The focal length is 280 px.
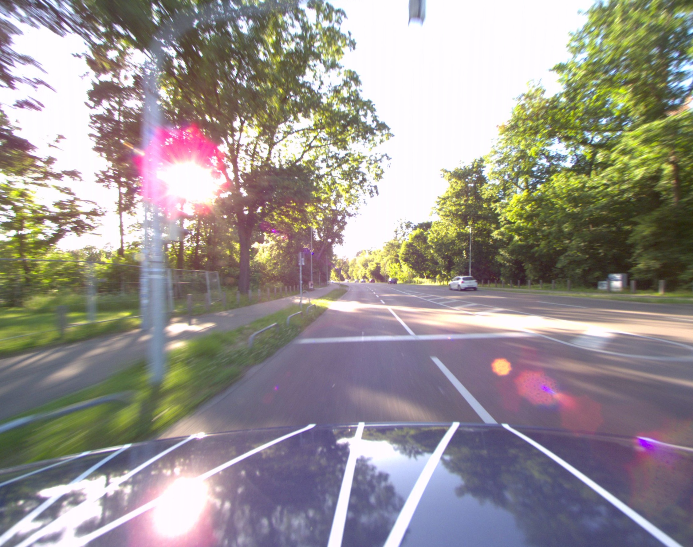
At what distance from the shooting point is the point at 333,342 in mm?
7559

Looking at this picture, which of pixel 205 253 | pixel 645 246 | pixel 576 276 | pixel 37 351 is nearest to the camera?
pixel 37 351

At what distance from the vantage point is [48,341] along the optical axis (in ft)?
23.3

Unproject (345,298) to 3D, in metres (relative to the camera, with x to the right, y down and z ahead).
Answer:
(-0.01, 2.17, 23.97)

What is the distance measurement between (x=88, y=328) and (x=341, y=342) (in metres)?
7.23

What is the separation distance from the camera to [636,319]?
8536 mm

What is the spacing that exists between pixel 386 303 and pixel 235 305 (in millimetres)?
9081

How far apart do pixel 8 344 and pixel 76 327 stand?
6.10ft

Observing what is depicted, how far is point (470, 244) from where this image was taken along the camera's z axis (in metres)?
43.9

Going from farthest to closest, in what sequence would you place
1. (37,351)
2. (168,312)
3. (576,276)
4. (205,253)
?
(205,253), (576,276), (168,312), (37,351)

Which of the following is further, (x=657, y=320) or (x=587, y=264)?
(x=587, y=264)

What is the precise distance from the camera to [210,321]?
37.2ft

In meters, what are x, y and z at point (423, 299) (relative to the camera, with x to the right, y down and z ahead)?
(5.46, 1.85, 19.36)

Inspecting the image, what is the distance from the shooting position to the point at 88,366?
18.6ft

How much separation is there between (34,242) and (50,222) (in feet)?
14.7

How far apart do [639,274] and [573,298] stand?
23.2ft

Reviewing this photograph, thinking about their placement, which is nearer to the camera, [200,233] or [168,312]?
[168,312]

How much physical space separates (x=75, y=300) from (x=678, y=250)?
31.9 metres

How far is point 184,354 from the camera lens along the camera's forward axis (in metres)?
5.78

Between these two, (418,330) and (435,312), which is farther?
(435,312)

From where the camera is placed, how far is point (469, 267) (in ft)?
138

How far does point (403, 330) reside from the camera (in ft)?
28.3

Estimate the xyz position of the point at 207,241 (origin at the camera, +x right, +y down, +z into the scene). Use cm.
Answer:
(-1514, -350, 3183)
